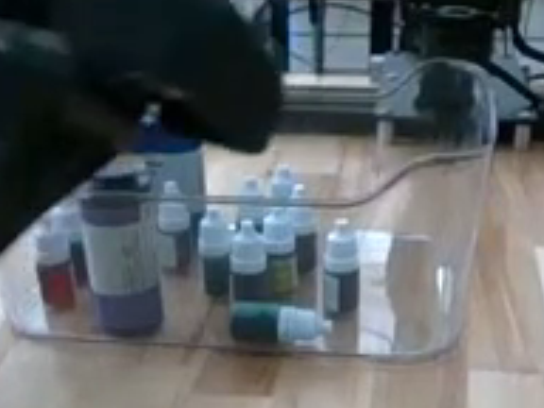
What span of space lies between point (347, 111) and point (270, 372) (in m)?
0.357

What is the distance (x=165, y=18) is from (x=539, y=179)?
482 millimetres

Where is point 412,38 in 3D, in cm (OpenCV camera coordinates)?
(11.0, -12.7, 72.8)

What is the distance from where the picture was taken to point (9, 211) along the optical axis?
0.811 feet

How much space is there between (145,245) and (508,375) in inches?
7.08

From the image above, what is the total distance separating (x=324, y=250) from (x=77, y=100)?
0.191 m

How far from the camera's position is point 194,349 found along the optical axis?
0.449m

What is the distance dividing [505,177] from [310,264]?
0.280m

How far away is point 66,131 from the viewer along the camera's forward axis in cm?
24.8

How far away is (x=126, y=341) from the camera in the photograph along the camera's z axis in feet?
1.504

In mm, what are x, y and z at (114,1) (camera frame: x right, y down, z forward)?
(-35, -45, 218)

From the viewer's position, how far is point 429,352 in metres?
0.433

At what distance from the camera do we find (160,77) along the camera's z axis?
221 millimetres

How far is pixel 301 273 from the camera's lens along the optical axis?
42.7cm

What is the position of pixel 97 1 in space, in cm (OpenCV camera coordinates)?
(-3.9, -4.5, 21.8)

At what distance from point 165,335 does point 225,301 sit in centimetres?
3.8

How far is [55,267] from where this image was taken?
1.499 ft

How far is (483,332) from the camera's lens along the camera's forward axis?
45.2cm
